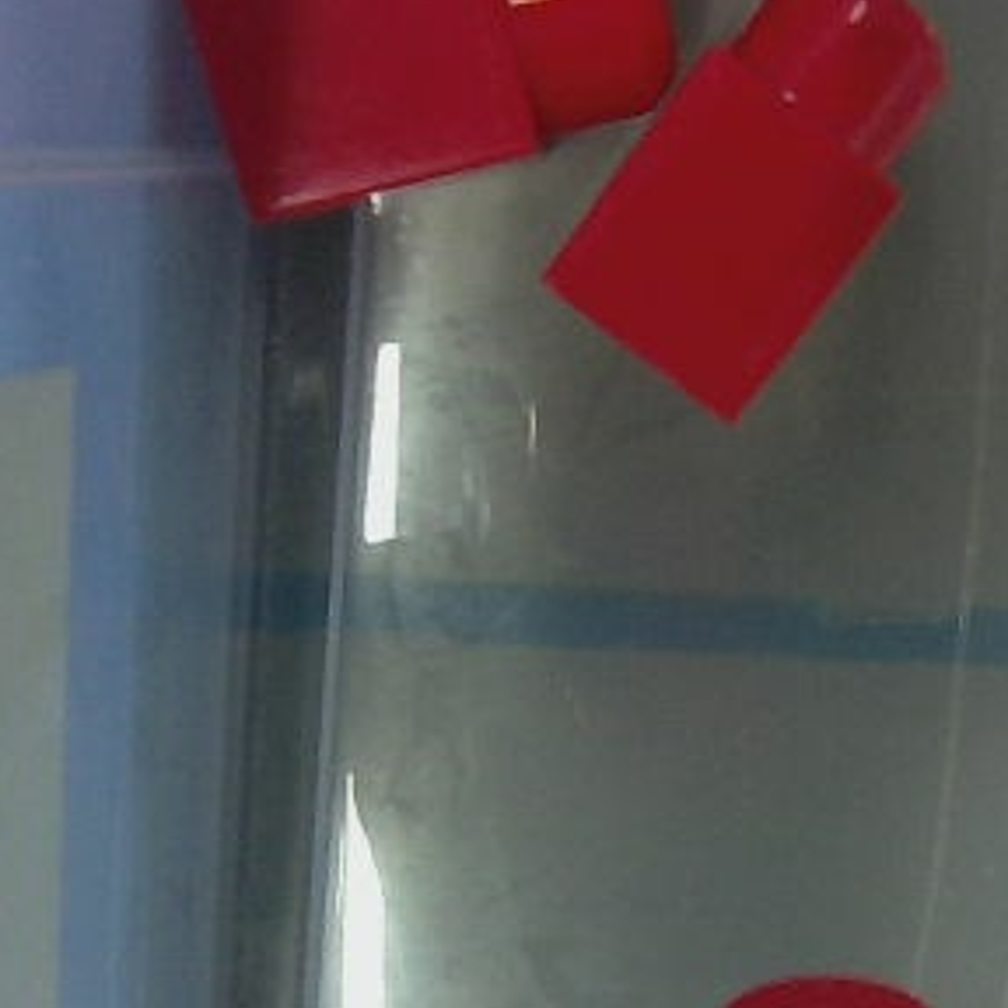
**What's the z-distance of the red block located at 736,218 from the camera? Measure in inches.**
8.1 in

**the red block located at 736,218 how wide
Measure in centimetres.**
3.0 cm

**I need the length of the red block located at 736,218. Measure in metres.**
0.056 m

